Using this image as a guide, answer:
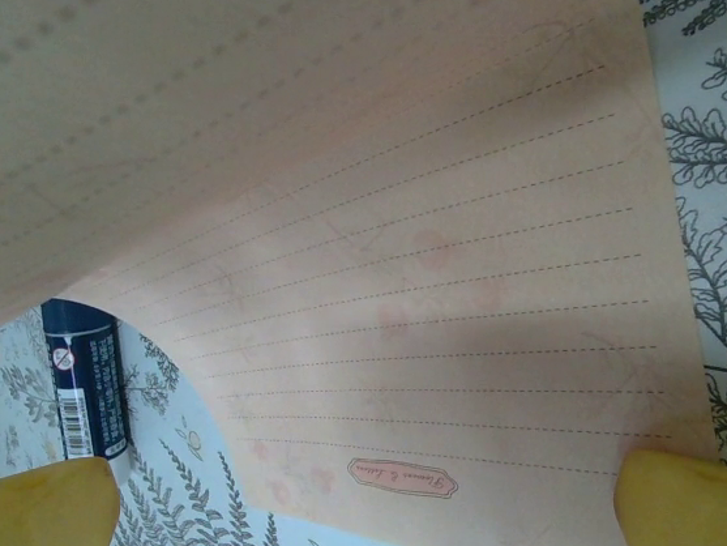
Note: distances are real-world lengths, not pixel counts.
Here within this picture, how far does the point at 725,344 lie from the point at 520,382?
3.6 cm

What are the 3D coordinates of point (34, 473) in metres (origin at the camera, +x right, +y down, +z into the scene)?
(-0.055, 0.033, 0.083)

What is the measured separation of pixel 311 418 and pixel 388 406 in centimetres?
3.0

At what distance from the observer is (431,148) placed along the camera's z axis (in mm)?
108

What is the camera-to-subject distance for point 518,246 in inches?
3.91

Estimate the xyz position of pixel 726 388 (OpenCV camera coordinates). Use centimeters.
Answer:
(5.8, 1.9, 8.0)

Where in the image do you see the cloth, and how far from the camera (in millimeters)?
[439,234], 110 millimeters

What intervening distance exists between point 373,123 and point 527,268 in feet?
0.156

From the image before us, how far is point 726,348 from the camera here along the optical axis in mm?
80

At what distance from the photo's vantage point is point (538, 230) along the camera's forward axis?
96 millimetres

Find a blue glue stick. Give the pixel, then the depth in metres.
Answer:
[88,384], 0.207 metres

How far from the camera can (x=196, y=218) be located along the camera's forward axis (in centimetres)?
16.0

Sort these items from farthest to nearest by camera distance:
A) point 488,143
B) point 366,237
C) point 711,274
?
point 366,237 → point 488,143 → point 711,274

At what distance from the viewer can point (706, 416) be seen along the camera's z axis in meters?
0.083

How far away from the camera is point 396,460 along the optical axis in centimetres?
12.7

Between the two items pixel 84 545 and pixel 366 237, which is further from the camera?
pixel 366 237

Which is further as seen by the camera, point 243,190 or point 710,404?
point 243,190

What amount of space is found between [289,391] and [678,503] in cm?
10.2

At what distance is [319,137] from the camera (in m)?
0.120
